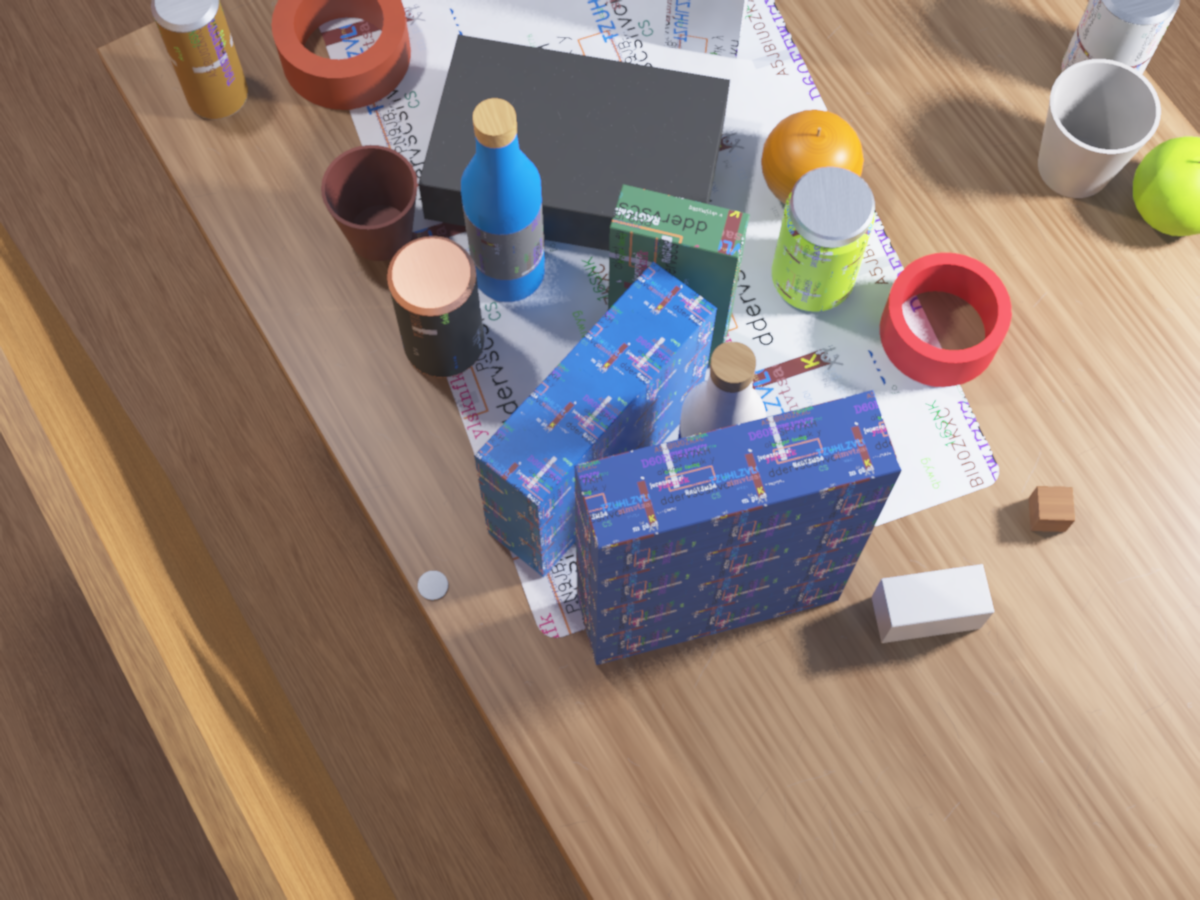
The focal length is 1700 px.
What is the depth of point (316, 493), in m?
2.251
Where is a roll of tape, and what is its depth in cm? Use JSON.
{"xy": [346, 74], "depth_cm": 141.2}
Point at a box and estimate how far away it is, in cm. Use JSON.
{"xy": [728, 524], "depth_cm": 104.0}
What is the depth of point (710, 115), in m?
1.388
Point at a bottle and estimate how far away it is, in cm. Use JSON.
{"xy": [503, 208], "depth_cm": 125.3}
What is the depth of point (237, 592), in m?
2.201
